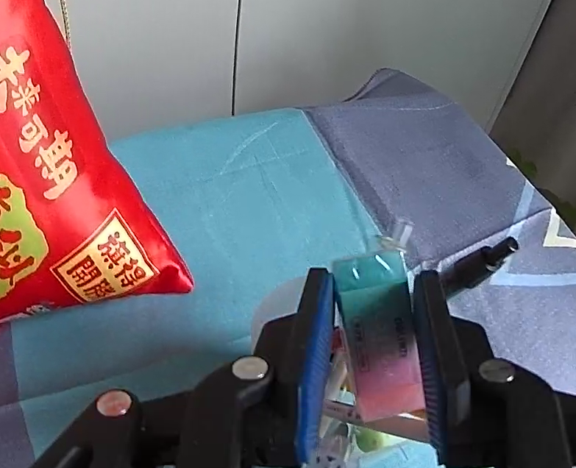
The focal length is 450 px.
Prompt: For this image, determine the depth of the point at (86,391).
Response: About 0.221 m

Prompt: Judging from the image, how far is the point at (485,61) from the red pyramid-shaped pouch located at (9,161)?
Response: About 0.753 m

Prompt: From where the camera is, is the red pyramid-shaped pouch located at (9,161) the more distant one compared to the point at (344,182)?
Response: No

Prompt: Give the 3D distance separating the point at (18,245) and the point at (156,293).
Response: About 0.096 m

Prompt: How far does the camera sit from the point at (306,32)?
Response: About 0.539 m

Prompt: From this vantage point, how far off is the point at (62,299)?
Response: About 0.212 m

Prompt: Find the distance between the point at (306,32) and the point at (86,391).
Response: About 0.487 m

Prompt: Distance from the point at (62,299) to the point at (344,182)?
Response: About 0.214 m

